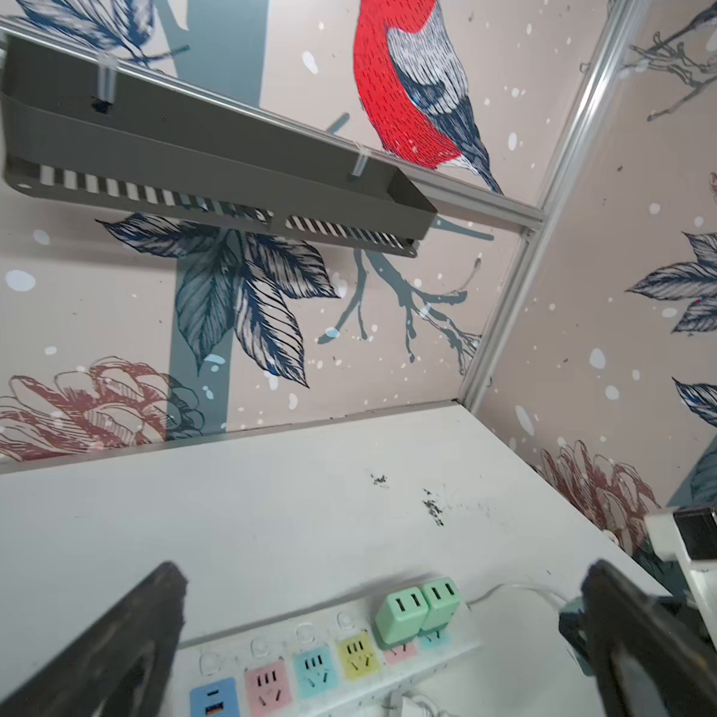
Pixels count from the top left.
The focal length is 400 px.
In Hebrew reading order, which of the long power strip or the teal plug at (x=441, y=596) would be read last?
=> The long power strip
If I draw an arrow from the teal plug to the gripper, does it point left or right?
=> Left
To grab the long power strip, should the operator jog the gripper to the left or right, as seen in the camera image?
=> Left
